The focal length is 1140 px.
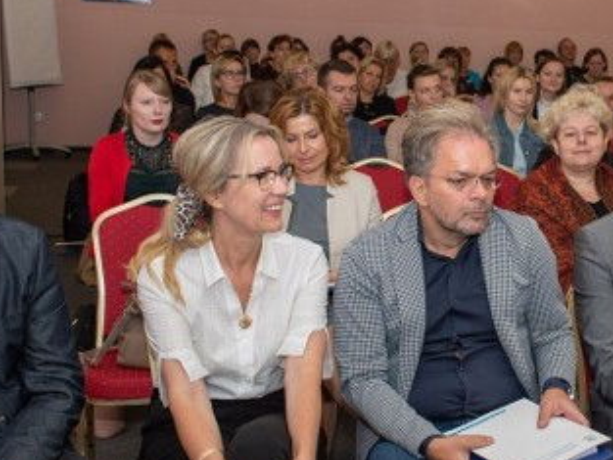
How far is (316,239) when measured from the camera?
13.5ft

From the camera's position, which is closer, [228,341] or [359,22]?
[228,341]

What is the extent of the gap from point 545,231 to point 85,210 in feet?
12.2

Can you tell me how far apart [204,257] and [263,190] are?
0.22m

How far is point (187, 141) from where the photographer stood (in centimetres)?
286

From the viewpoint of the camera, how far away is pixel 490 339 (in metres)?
2.93

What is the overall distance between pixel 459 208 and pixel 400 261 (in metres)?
0.20

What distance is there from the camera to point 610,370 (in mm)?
2961

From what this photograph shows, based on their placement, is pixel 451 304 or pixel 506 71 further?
pixel 506 71

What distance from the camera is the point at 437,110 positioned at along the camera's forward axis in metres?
3.01

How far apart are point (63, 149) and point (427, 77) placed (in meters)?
8.22

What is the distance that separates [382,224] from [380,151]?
2856 mm

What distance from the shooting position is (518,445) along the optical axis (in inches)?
103

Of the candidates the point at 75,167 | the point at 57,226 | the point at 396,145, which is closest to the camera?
the point at 396,145

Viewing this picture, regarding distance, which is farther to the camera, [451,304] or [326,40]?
[326,40]

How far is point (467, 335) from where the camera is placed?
2.93 m

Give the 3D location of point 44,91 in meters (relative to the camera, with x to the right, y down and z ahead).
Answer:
(-3.02, -1.63, 14.03)

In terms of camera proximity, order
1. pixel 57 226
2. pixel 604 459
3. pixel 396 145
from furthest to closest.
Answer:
pixel 57 226
pixel 396 145
pixel 604 459

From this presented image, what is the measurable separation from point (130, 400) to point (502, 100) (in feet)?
12.6

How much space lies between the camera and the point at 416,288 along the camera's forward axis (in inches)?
113

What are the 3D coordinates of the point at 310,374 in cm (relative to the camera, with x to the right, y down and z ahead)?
(1, 36, 284)

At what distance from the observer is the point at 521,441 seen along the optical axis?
262 cm

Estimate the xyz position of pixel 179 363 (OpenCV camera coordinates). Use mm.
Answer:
(-293, 315, 2781)
